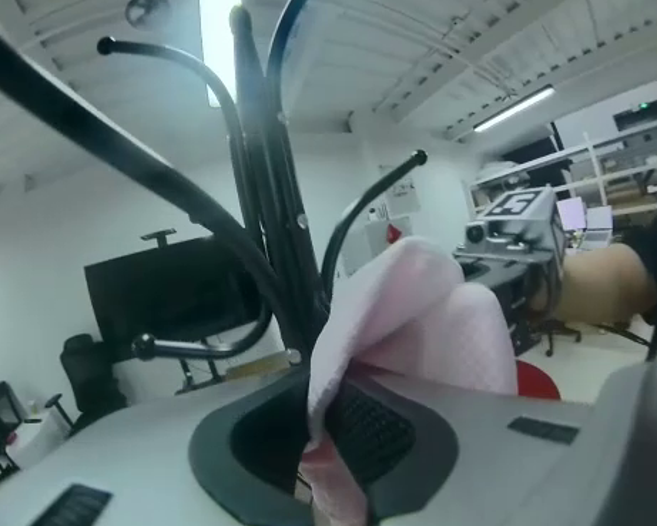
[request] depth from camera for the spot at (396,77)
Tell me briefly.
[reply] Approximately 172 cm.
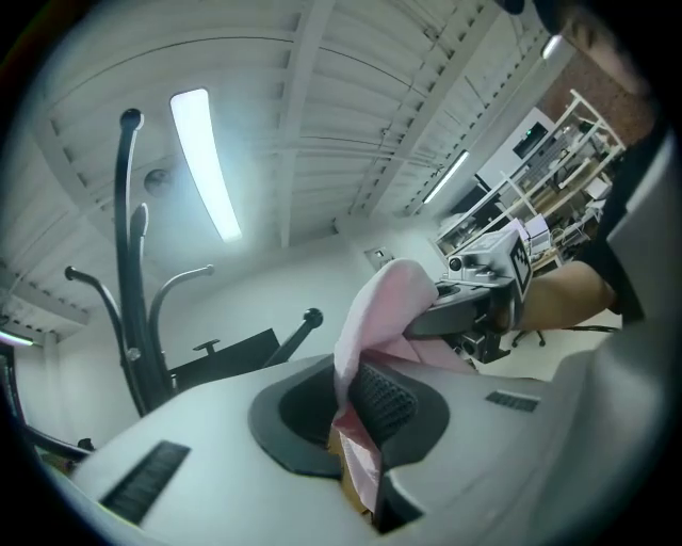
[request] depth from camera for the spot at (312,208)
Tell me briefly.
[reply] Approximately 208 cm.
